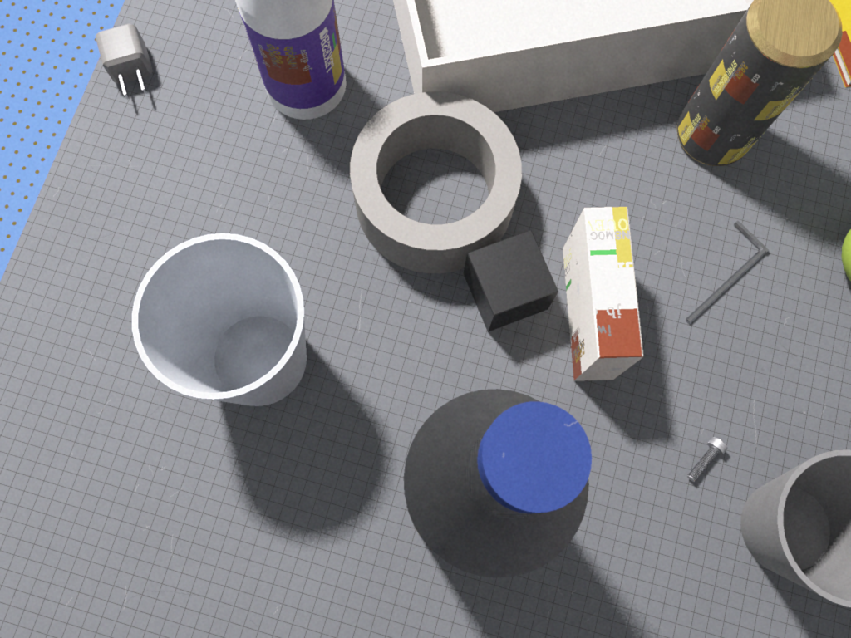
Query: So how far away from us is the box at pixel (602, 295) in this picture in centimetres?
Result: The depth is 47.1 centimeters.
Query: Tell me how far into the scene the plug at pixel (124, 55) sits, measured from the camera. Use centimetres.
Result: Maybe 55.7 centimeters.
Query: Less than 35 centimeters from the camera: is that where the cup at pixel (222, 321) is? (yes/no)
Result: no
